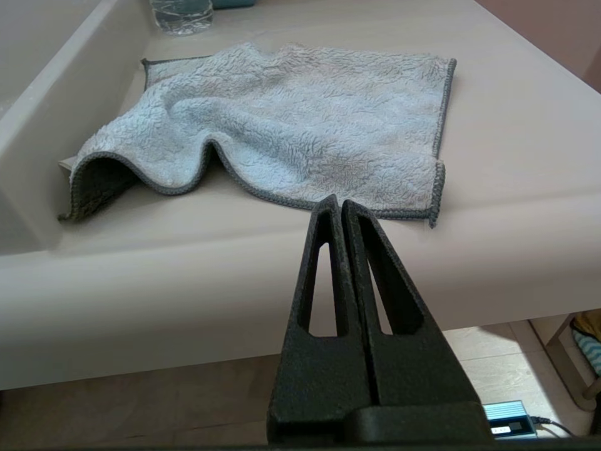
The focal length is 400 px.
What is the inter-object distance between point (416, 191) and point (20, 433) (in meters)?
1.112

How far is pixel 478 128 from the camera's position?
0.909ft

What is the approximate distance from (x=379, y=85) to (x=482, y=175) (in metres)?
0.123

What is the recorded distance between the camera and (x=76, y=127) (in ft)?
0.865

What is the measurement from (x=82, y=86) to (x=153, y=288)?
163mm

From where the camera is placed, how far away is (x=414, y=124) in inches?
11.05

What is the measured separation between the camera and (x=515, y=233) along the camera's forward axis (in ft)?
0.681

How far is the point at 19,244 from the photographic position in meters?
0.215

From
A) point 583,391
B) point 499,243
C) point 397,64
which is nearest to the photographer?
point 499,243

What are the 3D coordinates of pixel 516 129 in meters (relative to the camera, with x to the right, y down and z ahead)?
(0.148, -0.066, 0.271)

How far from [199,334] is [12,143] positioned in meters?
0.134

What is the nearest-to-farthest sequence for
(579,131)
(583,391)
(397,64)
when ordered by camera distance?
1. (579,131)
2. (397,64)
3. (583,391)

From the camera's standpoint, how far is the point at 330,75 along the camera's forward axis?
33.5cm

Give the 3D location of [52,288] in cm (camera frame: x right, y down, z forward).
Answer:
(-12.4, 3.2, 20.6)

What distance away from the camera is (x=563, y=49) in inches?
24.09

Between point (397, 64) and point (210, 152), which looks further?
point (397, 64)

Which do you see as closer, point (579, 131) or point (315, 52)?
point (579, 131)

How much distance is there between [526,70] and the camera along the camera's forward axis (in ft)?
1.080

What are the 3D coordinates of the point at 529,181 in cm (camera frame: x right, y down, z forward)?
(13.5, -2.6, 23.1)

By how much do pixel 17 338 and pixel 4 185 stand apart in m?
0.076

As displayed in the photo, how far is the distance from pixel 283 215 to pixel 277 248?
2.6 cm

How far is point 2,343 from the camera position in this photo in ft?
0.677
